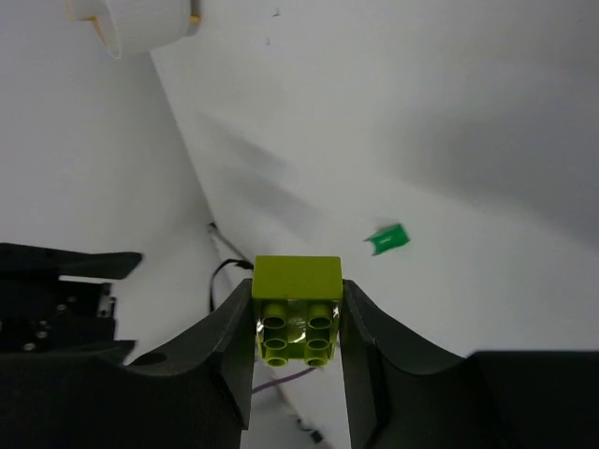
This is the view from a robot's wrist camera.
Operator: Say whether point (x=64, y=88) is located less than 50 cm from the camera that shot this. Answer in JSON.
Robot: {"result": false}
Operator: Estimate the extra distance from the camera to point (x=423, y=285) compared with point (x=265, y=305). I need it in centimetres. Answer in JSON.
Robot: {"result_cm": 17.6}
Operator: Compute the depth of point (x=65, y=224) in camera coordinates. I need it in centimetres. Answer in JSON.
Robot: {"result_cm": 72.5}
Operator: So how far away from us is point (x=165, y=21) in this picture? I need it in centimetres. Answer in JSON.
Robot: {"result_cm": 37.3}
